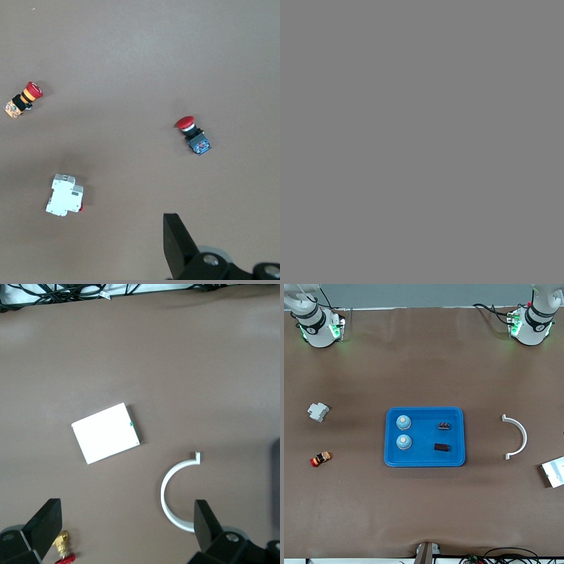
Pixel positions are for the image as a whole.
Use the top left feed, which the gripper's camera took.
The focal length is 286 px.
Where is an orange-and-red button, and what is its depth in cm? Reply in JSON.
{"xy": [21, 101], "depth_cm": 56.6}
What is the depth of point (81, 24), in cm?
57.1
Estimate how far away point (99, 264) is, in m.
0.650
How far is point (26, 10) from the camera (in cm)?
56.6
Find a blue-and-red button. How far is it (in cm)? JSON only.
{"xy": [192, 134], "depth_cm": 58.0}
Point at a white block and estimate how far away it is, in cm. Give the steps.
Position in the image: (65, 196)
Edges: (61, 215), (71, 176)
Apparent size = √((71 − 61)² + (215 − 176)²) = 40 px
Actual size ≈ 8.3 cm
Distance = focal length × actual size ÷ apparent size = 286 × 8.3 ÷ 40 = 59.3 cm
